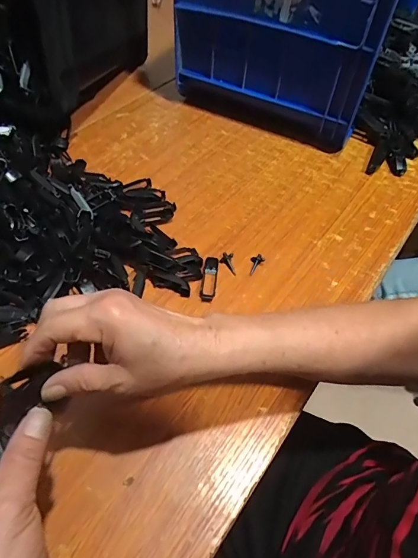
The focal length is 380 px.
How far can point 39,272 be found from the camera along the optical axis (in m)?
0.394

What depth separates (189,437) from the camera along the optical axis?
1.136 ft

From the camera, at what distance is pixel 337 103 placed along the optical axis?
55.6 cm

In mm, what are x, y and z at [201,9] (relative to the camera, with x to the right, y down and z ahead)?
(-10, -379, 540)

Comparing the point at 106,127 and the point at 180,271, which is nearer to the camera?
the point at 180,271

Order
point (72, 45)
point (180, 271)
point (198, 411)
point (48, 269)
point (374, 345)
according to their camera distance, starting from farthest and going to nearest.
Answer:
1. point (72, 45)
2. point (180, 271)
3. point (48, 269)
4. point (198, 411)
5. point (374, 345)

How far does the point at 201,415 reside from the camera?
1.169 ft

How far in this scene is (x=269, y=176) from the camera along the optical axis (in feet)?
1.858

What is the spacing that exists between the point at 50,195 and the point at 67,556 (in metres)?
0.368

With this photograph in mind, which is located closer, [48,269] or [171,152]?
[48,269]

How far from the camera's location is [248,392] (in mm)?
369

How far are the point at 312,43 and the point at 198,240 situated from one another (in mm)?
298

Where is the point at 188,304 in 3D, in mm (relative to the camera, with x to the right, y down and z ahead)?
(-23, 28, 431)

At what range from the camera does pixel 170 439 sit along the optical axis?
1.131ft

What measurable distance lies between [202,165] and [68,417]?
0.391 m

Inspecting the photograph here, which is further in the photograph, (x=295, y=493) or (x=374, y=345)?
(x=295, y=493)

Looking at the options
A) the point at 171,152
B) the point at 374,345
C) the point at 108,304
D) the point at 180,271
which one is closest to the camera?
the point at 108,304

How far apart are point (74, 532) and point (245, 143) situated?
53.9cm

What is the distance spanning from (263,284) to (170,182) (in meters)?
0.215

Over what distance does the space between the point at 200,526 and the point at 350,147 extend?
56.0 centimetres

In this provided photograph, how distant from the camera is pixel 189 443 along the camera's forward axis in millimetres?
343

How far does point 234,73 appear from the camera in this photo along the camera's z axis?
1.932 feet

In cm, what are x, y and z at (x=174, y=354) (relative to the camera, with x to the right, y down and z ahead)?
(-2.4, 5.2, 26.5)
